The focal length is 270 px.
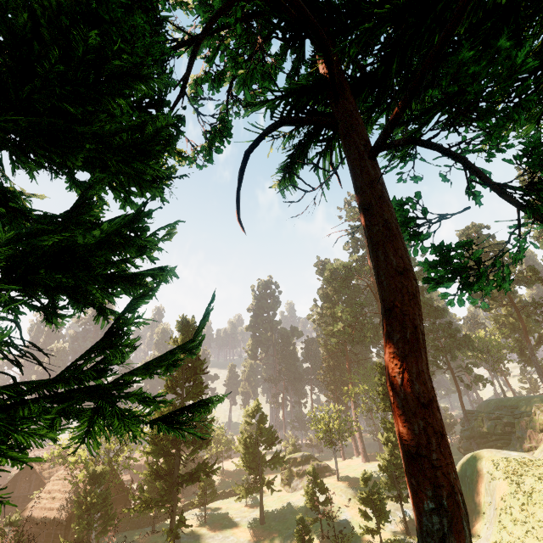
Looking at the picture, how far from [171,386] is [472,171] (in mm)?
31709

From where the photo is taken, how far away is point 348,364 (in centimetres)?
5897

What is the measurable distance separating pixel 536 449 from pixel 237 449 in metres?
37.6

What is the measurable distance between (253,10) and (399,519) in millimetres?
43844

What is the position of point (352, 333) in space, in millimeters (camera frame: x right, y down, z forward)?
(15304, 11779, 51281)

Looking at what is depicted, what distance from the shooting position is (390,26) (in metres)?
5.02

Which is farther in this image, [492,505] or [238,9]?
[492,505]

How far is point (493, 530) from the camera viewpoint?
23.4 metres

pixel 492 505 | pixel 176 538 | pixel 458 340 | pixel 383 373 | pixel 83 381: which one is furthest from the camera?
pixel 458 340

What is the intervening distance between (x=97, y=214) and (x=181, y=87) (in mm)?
3180

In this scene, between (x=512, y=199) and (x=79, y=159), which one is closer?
(x=79, y=159)

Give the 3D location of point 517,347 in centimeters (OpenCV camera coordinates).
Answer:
(4792, 1476, 5278)

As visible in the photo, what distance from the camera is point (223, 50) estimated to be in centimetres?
875

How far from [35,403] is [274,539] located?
4039 cm

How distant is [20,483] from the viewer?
137 feet

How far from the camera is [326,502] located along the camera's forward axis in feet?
95.2

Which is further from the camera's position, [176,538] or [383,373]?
[383,373]

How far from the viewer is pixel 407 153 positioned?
6480 millimetres

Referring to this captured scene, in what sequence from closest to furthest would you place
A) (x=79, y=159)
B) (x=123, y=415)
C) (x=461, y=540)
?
(x=123, y=415) → (x=461, y=540) → (x=79, y=159)

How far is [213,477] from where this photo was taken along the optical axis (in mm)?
56469

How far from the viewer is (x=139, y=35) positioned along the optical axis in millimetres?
4246

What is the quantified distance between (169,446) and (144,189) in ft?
102

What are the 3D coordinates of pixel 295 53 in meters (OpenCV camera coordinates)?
(0.65, -5.90, 7.33)
